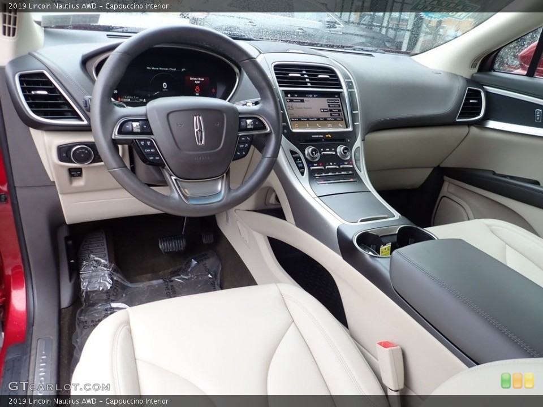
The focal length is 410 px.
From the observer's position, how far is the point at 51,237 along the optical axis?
4.96 feet

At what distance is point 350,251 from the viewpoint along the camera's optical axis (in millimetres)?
1119

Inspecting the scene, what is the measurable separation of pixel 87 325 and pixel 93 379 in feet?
2.81

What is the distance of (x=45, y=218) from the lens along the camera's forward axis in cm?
146

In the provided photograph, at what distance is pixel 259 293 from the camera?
41.7 inches

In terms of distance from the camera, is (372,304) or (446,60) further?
(446,60)

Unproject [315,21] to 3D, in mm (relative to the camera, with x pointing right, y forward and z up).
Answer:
(175, 1641, 729)

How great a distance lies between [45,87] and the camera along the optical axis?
1176mm

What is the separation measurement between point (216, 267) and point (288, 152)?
77 centimetres

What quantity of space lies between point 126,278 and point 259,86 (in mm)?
1108

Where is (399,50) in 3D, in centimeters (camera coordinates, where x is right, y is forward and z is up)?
(63, 202, 75)

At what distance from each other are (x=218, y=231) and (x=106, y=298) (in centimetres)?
58

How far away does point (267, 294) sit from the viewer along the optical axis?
1057 millimetres

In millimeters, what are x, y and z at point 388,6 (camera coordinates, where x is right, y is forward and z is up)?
(498, 1751, 840)

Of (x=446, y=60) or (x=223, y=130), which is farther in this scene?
(x=446, y=60)

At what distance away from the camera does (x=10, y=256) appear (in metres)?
1.48

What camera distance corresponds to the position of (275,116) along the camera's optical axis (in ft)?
3.78

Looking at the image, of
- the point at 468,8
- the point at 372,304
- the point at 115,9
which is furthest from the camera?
the point at 468,8

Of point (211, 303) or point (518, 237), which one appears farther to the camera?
point (518, 237)

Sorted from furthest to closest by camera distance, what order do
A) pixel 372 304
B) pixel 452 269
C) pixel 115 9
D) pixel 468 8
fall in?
pixel 468 8
pixel 115 9
pixel 372 304
pixel 452 269

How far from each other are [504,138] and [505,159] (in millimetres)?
96

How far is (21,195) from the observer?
1395 mm

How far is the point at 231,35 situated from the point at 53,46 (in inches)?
25.9
